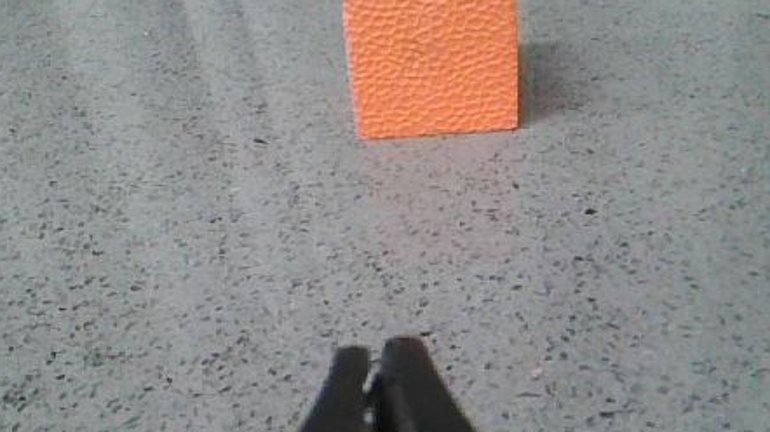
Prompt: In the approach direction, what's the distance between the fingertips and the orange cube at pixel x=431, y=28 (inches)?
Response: 7.6 inches

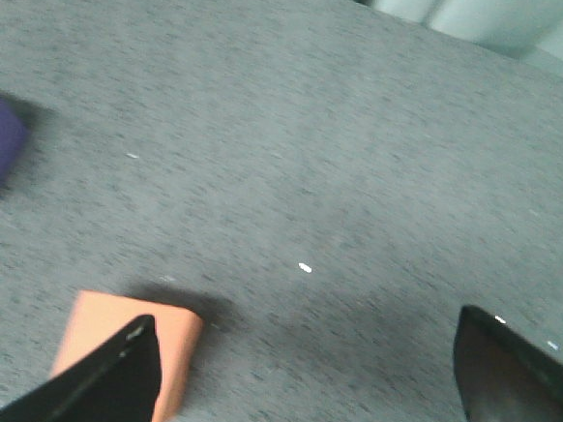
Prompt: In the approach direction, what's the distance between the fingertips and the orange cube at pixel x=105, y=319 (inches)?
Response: 4.6 inches

